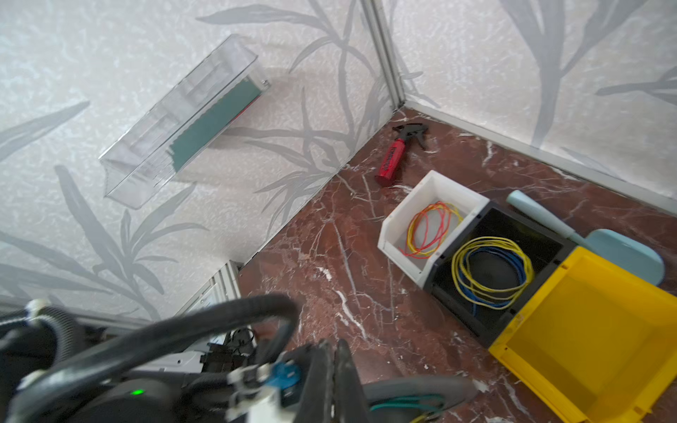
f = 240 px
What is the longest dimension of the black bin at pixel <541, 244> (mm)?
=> 180 millimetres or so.
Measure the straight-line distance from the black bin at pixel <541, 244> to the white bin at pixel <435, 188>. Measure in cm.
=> approx 19.0 centimetres
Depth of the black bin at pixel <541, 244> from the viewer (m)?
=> I'd estimate 0.364 metres.
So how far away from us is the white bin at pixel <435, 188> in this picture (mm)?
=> Looks like 493 millimetres.
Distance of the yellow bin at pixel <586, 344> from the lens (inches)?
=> The yellow bin at pixel <586, 344> sits about 13.1 inches away.
